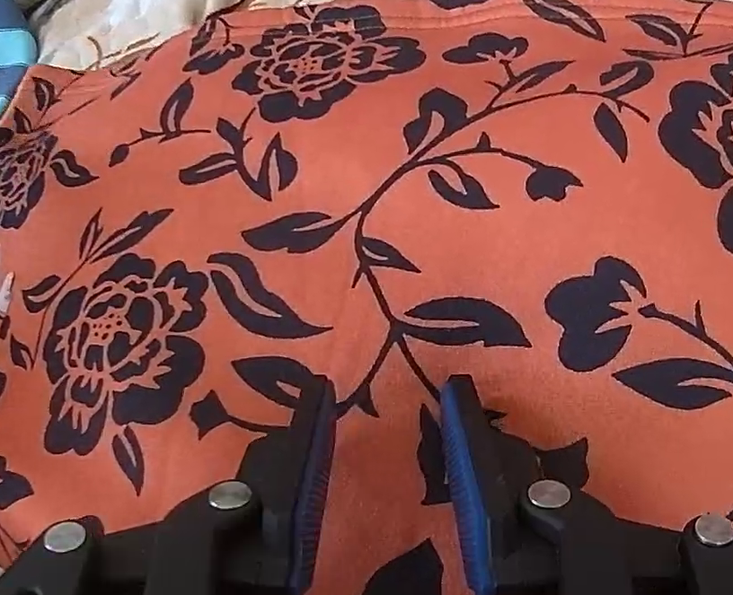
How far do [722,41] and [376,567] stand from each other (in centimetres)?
19.0

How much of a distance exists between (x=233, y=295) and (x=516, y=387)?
0.085m

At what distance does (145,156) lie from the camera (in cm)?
20.2

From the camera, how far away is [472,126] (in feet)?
0.507

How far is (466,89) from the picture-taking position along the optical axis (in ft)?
0.547

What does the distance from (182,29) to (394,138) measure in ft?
0.689

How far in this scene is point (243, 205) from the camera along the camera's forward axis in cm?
17.5

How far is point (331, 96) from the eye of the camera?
18.5cm

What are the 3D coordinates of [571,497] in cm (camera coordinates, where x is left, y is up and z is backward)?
(-3.2, -3.2, -7.8)

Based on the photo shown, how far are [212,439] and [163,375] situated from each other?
0.027m

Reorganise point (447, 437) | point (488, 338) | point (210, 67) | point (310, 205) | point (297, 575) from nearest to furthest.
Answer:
point (297, 575) < point (447, 437) < point (488, 338) < point (310, 205) < point (210, 67)

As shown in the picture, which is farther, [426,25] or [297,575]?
[426,25]

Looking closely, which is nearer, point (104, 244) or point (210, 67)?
point (104, 244)

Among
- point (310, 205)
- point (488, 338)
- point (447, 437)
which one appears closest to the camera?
point (447, 437)

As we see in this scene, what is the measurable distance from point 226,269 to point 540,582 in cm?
12.7

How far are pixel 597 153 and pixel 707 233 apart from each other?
0.037 meters

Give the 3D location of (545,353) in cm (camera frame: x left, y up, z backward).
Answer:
(-4.2, -1.4, -12.4)

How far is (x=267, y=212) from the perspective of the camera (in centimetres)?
17.1

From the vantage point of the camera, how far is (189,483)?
132mm

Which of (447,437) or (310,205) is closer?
(447,437)

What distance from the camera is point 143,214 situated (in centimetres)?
18.7

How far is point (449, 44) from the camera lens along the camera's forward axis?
189 millimetres

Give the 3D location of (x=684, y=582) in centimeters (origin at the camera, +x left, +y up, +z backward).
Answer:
(-4.6, -4.3, -6.3)
